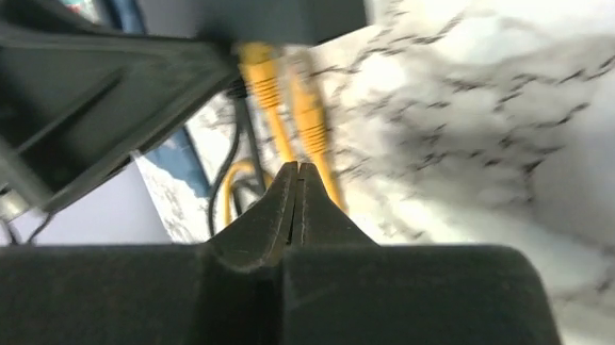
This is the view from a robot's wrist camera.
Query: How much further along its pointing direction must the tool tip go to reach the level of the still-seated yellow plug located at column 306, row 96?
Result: 0.036 m
